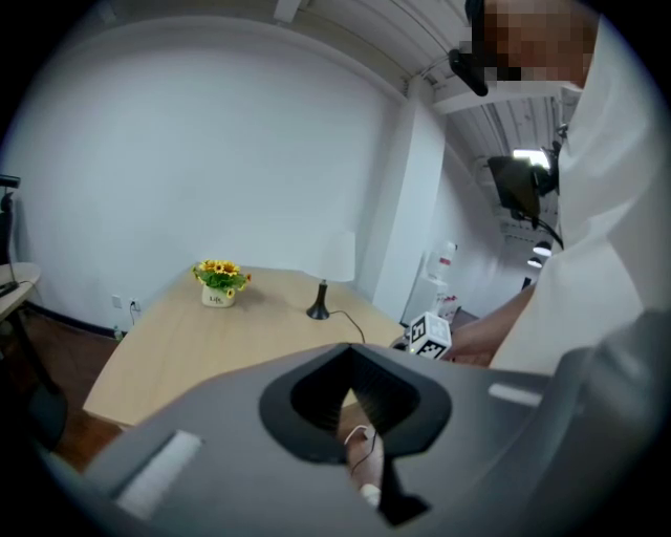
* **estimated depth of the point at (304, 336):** 0.5 metres
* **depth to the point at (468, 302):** 3.2 metres
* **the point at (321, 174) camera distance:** 1.0 metres
